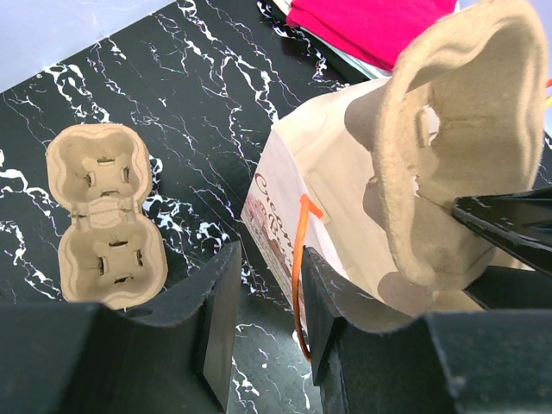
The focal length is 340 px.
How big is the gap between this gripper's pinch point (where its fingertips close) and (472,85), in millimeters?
119

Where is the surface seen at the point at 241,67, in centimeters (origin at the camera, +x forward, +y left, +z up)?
(52.0, 5.5, 22.1)

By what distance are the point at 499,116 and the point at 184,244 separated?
1.260ft

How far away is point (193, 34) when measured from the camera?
1.701 ft

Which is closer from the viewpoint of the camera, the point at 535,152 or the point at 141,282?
the point at 535,152

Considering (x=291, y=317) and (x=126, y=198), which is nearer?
(x=126, y=198)

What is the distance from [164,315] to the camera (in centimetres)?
7.2

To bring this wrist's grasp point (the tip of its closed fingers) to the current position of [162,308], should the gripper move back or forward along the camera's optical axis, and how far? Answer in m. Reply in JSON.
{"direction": "back", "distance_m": 0.072}

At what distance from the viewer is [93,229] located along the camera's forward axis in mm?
375

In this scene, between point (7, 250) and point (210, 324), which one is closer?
point (210, 324)

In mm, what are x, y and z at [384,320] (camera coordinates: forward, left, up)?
(71, -23, -23)

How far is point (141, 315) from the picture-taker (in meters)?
0.071

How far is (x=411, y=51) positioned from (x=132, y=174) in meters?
0.372

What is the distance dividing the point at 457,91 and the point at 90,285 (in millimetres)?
394

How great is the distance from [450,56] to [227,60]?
0.464 meters

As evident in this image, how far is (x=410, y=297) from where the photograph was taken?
0.591ft

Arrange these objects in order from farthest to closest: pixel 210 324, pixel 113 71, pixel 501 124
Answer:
pixel 113 71 → pixel 501 124 → pixel 210 324

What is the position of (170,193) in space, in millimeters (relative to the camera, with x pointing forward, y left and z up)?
(460, 146, 23)

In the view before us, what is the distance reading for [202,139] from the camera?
1.591ft

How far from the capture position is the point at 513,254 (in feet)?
0.423

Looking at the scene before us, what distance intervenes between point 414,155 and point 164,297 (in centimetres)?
14.3

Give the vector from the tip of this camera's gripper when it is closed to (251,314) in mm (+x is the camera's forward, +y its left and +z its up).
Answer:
(296, 32, -119)

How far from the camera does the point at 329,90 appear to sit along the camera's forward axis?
539mm

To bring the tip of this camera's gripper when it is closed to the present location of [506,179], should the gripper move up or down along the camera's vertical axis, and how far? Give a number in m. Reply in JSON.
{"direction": "up", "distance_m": 0.034}

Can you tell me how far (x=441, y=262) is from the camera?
149mm

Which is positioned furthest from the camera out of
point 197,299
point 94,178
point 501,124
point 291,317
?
point 291,317

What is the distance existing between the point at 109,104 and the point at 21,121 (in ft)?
0.374
